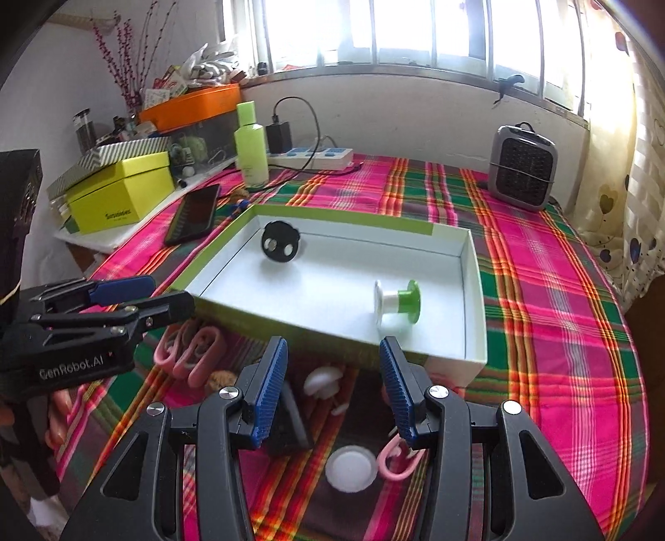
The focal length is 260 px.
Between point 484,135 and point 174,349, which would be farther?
point 484,135

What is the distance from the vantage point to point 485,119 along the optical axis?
1.402ft

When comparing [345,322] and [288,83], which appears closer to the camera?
[345,322]

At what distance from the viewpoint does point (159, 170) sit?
16.68 inches

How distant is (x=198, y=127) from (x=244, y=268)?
47.5 cm

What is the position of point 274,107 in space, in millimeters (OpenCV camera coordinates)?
(-150, -457, 561)

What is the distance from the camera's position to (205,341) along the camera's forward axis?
17.5cm

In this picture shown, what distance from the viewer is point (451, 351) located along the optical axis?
0.168 meters

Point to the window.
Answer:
(415,37)

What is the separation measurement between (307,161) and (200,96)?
1.025 ft

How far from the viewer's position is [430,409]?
0.073m

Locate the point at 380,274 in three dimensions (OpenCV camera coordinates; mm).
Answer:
(46, -4, 233)

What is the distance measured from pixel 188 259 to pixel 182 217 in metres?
0.109

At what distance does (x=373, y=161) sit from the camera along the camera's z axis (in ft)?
1.597

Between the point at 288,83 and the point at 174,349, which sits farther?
the point at 288,83

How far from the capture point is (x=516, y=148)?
279 mm

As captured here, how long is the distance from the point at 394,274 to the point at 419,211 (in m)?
0.131

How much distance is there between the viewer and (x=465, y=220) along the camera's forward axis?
29.8 centimetres
